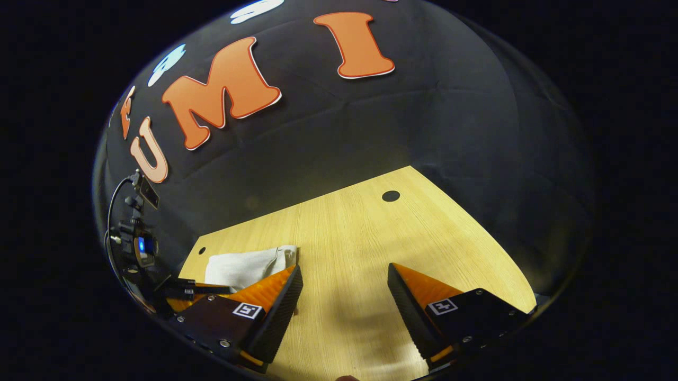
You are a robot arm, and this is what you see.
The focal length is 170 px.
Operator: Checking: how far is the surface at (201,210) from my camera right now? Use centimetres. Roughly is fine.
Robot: about 59cm
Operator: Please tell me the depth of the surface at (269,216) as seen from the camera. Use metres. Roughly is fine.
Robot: about 0.65m
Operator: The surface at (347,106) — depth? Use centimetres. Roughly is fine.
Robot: about 42cm
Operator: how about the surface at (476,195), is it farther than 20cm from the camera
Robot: yes
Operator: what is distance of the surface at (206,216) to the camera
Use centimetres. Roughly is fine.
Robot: about 62cm
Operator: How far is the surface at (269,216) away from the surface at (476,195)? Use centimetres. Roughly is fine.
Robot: about 80cm
